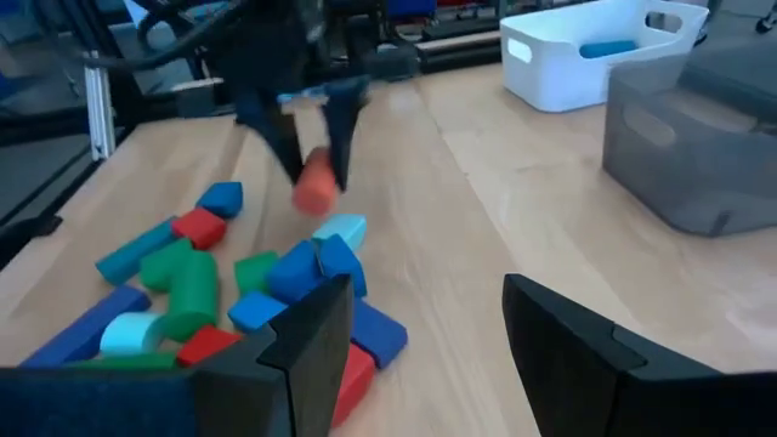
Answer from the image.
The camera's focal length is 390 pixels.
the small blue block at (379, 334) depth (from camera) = 22.9 cm
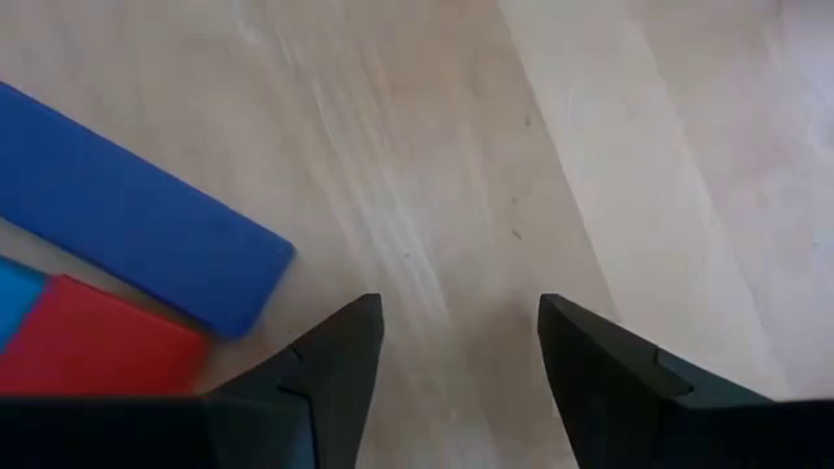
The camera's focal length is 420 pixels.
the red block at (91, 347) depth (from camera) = 8.3 cm
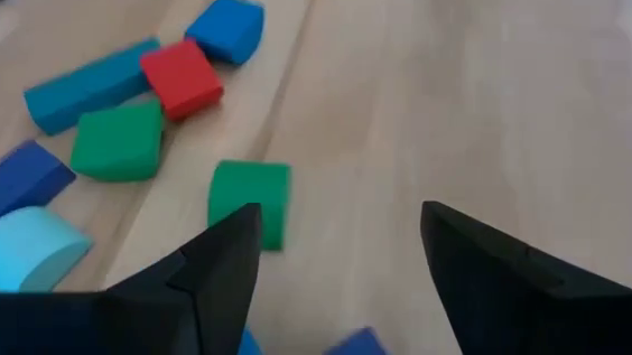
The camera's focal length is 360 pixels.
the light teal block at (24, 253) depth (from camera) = 13.5 cm
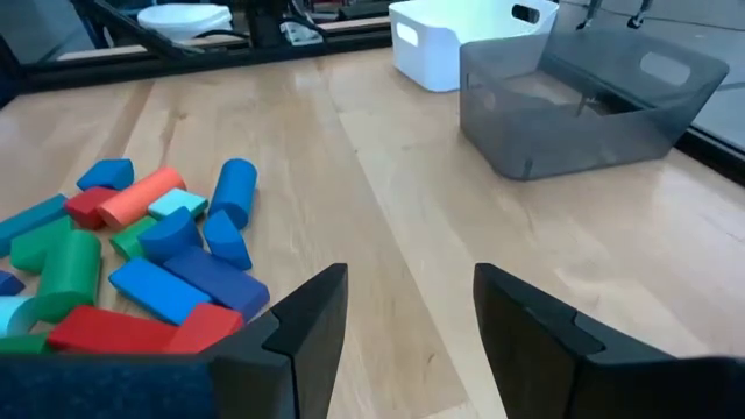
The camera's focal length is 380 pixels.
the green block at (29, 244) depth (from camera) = 27.0 cm
